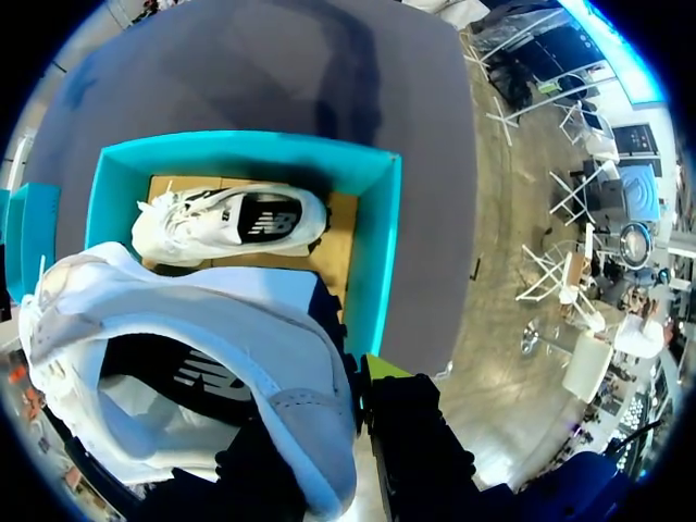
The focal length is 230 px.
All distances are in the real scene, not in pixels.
The vector from pixel (405, 84) to pixel (465, 159) has a length of 19.2 cm.
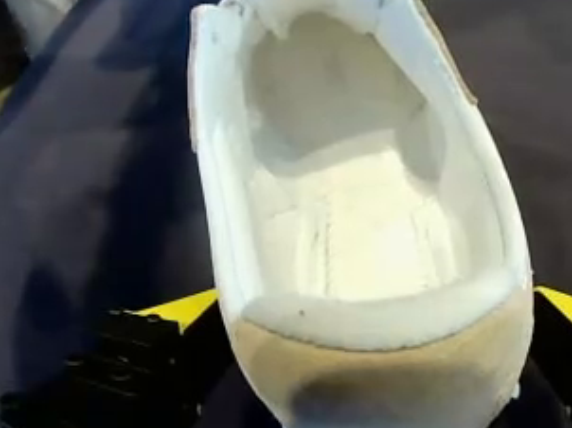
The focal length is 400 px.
The vector from pixel (544, 152) to pixel (184, 250) has a length of 20.6 cm.
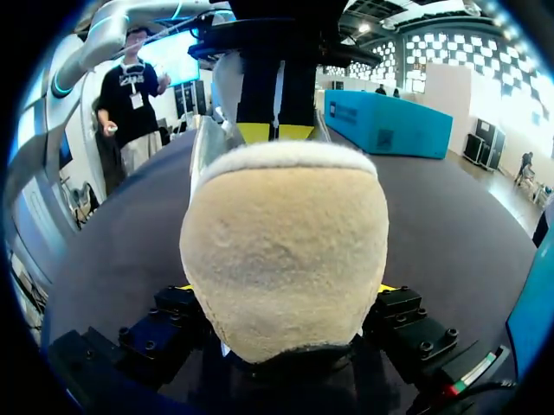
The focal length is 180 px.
The vector from pixel (286, 99) to pixel (259, 289) has a length of 9.8 cm.
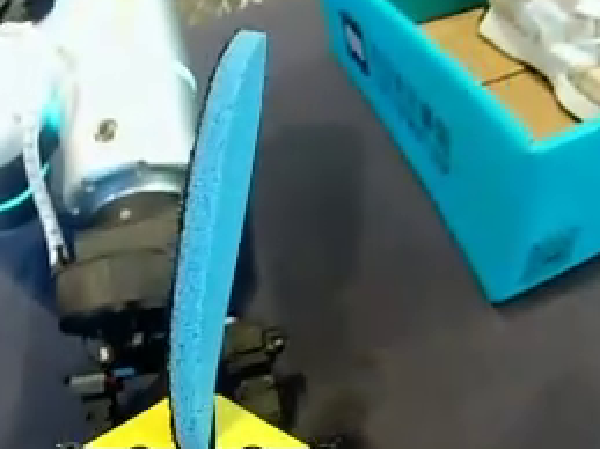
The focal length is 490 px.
The vector from pixel (207, 403) to pixel (45, 366) has a length of 33.8 cm.
